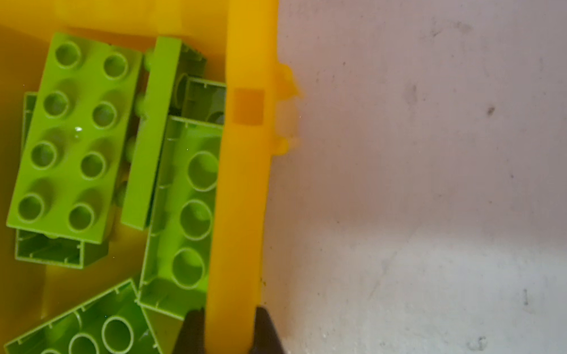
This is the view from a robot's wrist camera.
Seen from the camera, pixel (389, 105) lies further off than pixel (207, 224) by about 2.6 cm.
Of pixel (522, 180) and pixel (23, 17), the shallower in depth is pixel (23, 17).
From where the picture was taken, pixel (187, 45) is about 12.0 cm away.
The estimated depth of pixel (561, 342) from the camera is 14.7 cm.
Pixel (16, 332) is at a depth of 16.0 cm.
